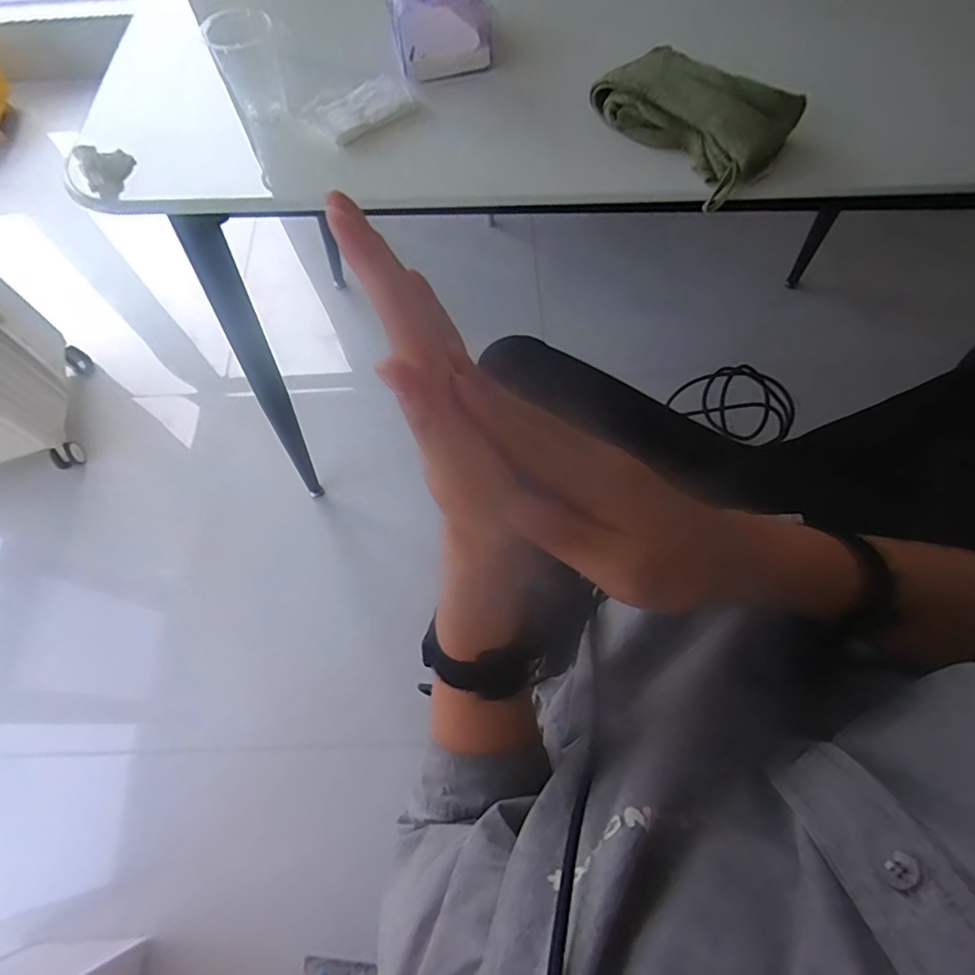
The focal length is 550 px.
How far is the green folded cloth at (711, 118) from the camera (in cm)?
54.9
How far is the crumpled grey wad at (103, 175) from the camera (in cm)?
56.5
